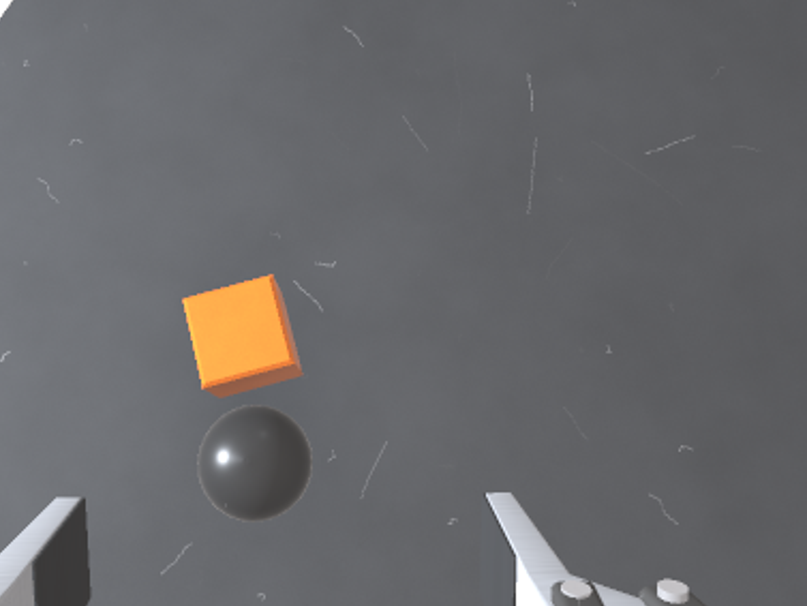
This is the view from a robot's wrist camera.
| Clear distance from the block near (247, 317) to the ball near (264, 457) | 0.008 m |
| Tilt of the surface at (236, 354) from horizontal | 0° |
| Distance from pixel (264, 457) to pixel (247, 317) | 0.049 m |
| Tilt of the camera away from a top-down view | 13° |
